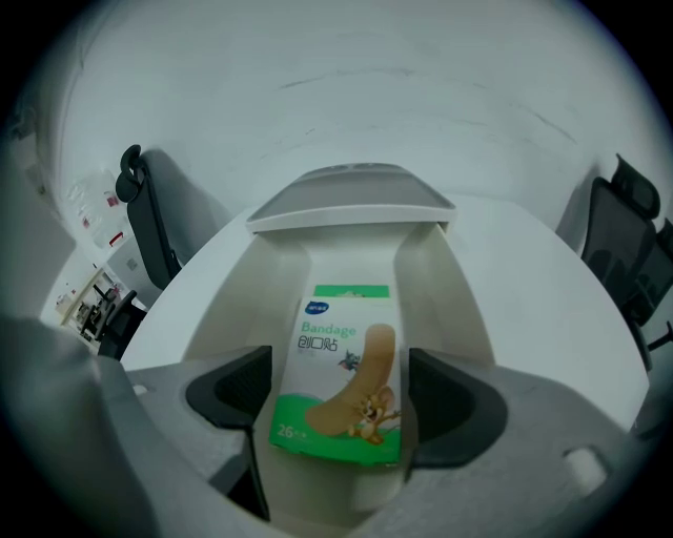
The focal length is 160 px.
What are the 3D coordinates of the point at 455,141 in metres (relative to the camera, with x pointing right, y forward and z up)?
(0.309, 0.290, 0.333)

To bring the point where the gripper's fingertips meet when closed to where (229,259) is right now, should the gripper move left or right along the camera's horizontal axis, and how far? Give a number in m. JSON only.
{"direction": "left", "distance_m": 0.194}

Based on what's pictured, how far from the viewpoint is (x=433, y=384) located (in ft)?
0.184

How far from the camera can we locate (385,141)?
1.069ft

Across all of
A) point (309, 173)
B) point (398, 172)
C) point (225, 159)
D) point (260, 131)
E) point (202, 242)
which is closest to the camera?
point (398, 172)

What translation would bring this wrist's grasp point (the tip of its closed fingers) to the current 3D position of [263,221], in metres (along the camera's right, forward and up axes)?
(-0.061, 0.028, 0.096)

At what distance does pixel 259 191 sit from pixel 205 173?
0.220 m

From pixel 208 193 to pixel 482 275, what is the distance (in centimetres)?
76.8

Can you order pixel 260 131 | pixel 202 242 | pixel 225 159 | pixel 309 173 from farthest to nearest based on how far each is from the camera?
1. pixel 202 242
2. pixel 225 159
3. pixel 260 131
4. pixel 309 173

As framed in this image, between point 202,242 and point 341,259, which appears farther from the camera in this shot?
point 202,242

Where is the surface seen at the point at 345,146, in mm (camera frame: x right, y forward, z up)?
(20, 345, 310)

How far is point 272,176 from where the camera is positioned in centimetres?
40.9

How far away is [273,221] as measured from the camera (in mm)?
133

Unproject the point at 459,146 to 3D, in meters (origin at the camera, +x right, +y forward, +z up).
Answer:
(0.322, 0.296, 0.324)

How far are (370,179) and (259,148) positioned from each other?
38.1cm

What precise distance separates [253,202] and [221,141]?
0.221 metres

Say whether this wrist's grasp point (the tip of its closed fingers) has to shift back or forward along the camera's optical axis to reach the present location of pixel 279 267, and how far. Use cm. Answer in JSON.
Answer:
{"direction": "forward", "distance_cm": 6.4}

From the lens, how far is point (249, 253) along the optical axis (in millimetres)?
133

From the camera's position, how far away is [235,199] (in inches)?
18.22

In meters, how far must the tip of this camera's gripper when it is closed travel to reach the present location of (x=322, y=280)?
0.081

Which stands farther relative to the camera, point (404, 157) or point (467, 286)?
point (404, 157)

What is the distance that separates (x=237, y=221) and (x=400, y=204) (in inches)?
17.50

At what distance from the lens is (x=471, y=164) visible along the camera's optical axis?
1.042 ft

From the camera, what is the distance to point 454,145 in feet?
0.977

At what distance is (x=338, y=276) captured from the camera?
0.177m

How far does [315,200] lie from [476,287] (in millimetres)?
215
